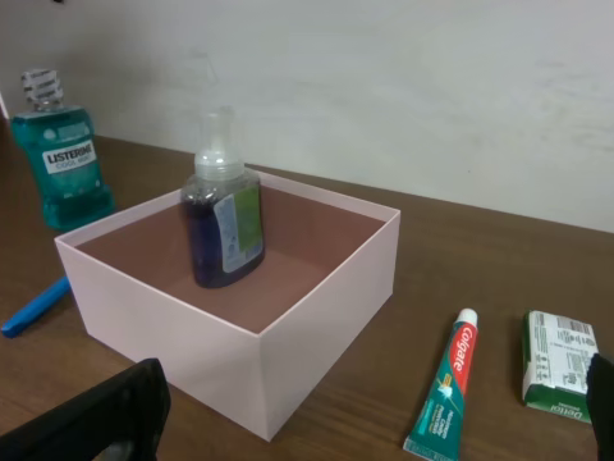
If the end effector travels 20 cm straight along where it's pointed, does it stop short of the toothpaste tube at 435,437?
nope
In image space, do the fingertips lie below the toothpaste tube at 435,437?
nope
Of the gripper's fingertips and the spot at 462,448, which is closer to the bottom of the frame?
the spot at 462,448
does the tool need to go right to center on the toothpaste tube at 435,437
yep
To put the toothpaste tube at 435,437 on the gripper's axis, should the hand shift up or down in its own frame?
down
